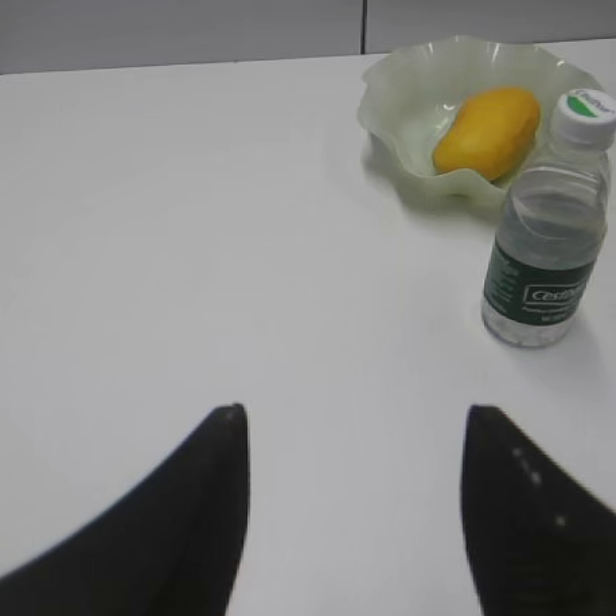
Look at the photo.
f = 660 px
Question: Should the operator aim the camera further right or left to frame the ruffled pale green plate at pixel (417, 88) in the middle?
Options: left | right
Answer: right

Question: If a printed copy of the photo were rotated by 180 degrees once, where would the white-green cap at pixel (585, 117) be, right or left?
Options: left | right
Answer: left

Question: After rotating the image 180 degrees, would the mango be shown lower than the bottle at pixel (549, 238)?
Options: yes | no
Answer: yes

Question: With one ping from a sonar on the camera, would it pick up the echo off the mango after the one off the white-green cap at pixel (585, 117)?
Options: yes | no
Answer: yes

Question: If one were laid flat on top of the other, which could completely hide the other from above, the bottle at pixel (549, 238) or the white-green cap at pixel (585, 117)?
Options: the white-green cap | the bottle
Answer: the bottle

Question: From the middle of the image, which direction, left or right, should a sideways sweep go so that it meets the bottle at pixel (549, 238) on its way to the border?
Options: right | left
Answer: right

